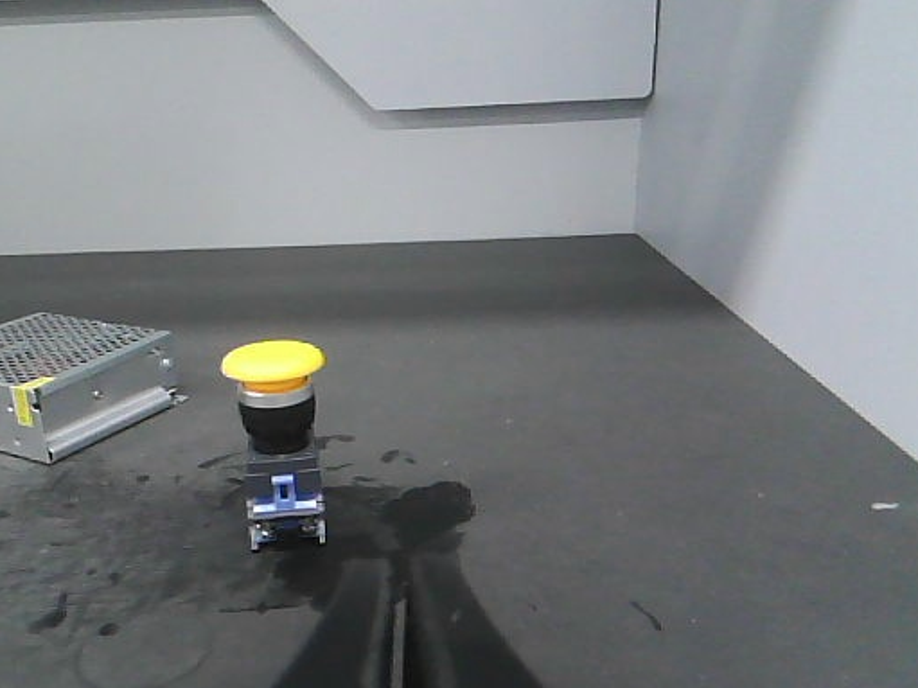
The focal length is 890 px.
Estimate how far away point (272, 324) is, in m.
0.662
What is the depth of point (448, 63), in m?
0.841
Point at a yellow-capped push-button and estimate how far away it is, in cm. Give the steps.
Location: (273, 365)
Opposite edges: (221, 366), (322, 366)
Apparent span = 322 - 221 = 101 px
Physical span ≈ 3.9 cm
Distance from the camera = focal length · physical span / apparent span = 890 · 3.9 / 101 = 34.4 cm
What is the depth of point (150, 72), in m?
0.878
